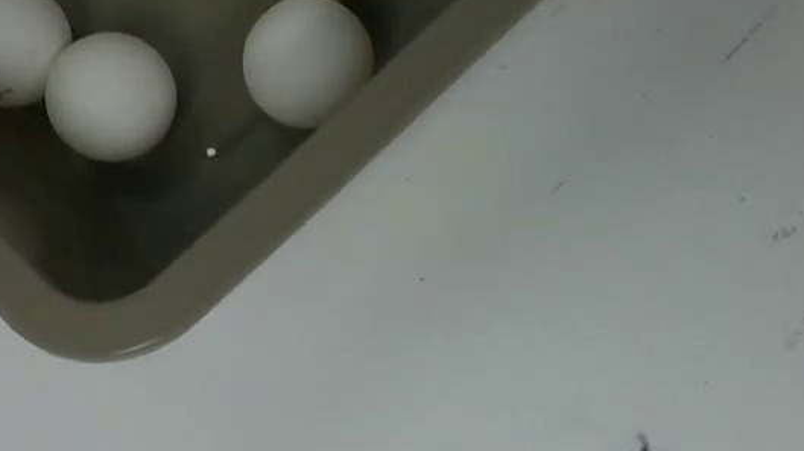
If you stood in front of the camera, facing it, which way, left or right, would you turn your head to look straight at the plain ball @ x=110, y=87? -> right
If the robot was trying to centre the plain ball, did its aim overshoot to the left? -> no
